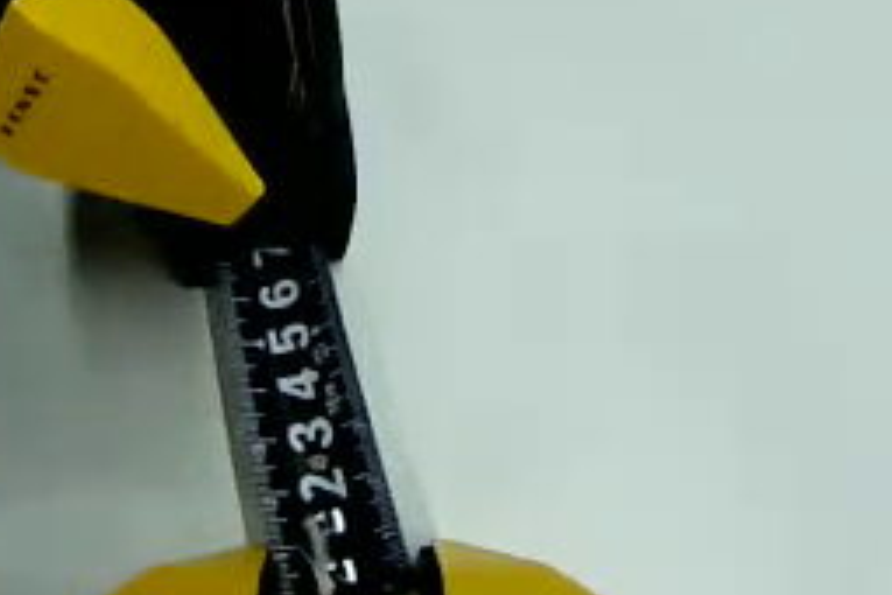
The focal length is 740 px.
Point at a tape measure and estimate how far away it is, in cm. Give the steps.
Position in the image: (299, 428)
Edge pixels: (234, 448), (365, 410)
Size in the image = sqrt((365 - 234)**2 + (448 - 410)**2) = 136 px
Physical size ~ 2.5 cm
Depth = focal length * physical size / size in the image = 740 * 2.5 / 136 = 13.6 cm
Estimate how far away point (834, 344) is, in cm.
14.4
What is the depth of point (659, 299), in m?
0.154
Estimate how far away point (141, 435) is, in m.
0.141
